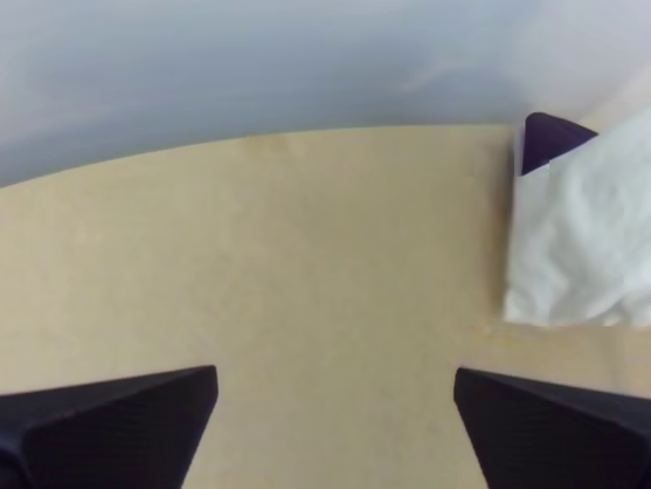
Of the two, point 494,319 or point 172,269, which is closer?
point 172,269

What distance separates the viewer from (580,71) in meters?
0.657

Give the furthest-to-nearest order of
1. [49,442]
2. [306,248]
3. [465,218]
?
[465,218] > [306,248] > [49,442]

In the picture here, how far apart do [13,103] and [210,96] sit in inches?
10.03

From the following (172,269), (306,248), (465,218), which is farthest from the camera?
(465,218)

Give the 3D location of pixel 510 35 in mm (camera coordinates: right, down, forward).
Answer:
(285, -333, 524)

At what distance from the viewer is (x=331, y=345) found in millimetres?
340

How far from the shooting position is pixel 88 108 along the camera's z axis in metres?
0.408

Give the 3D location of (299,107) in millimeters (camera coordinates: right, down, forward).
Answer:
(-38, -201, 566)

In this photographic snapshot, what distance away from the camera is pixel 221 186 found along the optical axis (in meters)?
0.368

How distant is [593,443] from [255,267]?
316mm

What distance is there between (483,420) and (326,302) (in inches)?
10.61

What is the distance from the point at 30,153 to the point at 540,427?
1.905ft

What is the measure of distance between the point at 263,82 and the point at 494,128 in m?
0.335

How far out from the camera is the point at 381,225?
1.334 ft

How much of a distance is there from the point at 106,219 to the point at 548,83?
2.608 ft

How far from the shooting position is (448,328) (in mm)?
383

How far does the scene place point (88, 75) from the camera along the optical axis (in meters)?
0.368

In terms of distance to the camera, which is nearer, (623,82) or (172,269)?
(172,269)

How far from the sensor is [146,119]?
471mm

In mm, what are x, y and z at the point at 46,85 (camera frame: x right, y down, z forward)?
(-312, -184, 347)

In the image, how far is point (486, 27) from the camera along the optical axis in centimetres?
49.8

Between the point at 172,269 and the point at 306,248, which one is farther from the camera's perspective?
the point at 306,248
